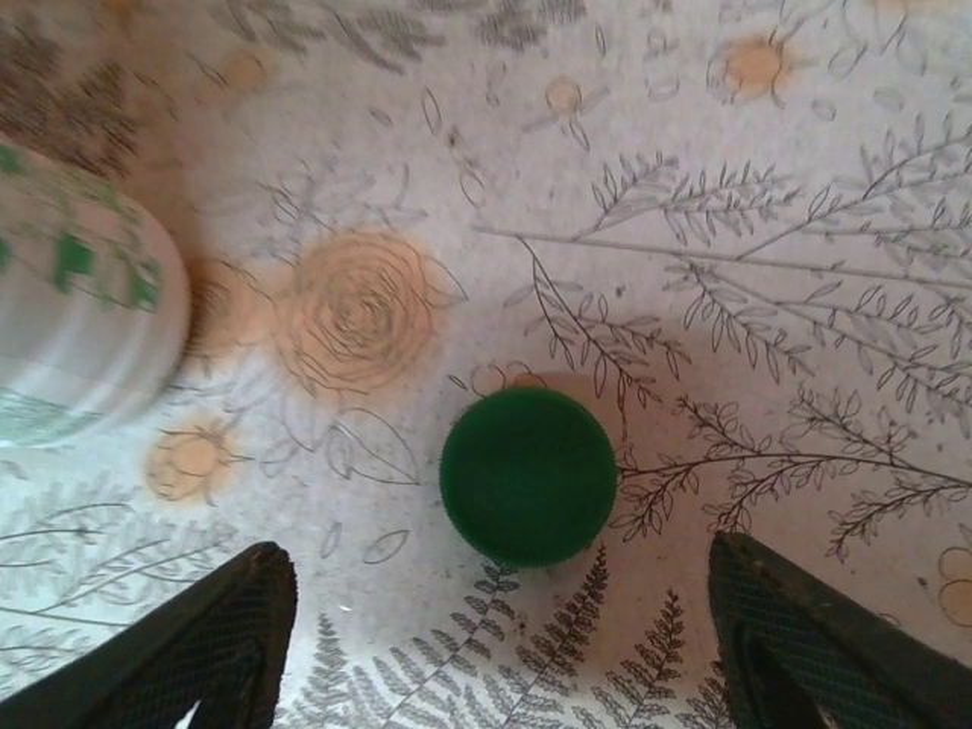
For the dark green cap, the width is 3.8 centimeters.
The 3D distance between the dark green cap at (529,474) and the white bottle at (75,325) comes to 9.5 centimeters.
